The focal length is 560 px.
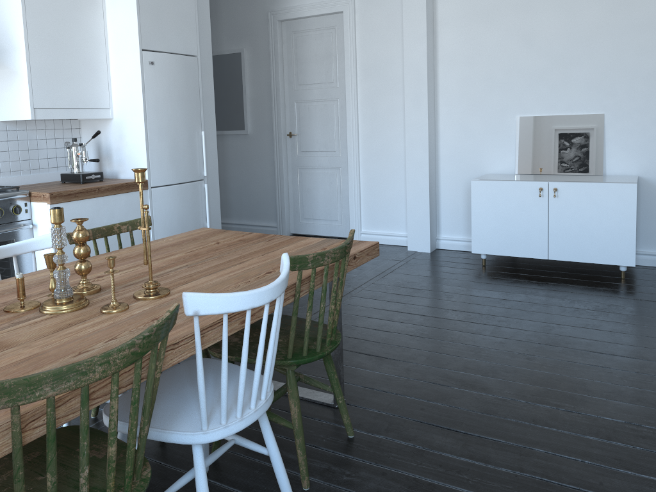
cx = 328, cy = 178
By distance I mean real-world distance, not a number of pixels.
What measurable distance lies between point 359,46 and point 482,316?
10.1 ft

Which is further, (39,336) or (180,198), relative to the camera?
(180,198)

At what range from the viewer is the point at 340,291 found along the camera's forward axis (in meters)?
2.06

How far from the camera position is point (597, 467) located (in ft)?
6.56

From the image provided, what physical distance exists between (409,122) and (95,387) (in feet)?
14.2

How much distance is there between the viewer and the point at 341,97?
5.84 meters

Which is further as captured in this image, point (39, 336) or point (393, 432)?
point (393, 432)

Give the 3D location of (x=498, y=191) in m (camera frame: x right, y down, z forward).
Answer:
(1.38, 0.11, 4.55)

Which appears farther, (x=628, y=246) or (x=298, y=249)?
(x=628, y=246)

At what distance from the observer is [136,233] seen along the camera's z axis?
13.2 ft

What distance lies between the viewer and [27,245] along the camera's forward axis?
2.24 metres

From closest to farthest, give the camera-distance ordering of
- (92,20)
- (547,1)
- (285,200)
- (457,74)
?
(92,20) → (547,1) → (457,74) → (285,200)

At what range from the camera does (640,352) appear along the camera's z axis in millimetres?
2929

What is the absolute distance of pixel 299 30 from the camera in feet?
19.7

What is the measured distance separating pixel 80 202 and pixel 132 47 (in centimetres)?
119

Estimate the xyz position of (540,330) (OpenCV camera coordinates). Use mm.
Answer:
(1237, 882, 3285)

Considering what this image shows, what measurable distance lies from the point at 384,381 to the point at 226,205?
4292 mm

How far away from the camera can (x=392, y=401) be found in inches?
99.0

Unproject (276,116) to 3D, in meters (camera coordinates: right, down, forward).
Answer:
(-0.56, -0.68, 6.17)

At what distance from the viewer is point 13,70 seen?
12.1 ft

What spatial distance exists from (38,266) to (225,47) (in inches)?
142

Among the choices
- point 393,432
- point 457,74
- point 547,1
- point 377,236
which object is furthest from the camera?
point 377,236

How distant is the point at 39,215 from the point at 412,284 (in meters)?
2.62
